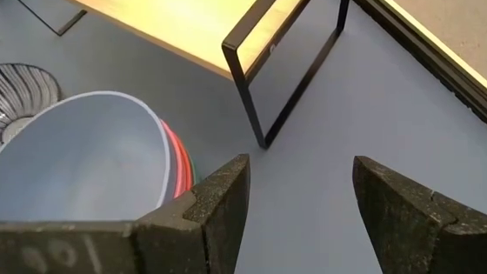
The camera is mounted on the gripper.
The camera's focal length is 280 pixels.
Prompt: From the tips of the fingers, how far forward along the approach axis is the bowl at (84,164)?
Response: Approx. 13.4cm

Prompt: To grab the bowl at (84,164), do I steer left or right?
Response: Left

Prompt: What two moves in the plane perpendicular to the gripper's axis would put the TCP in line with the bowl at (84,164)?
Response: Left 19.0cm and down 7.5cm

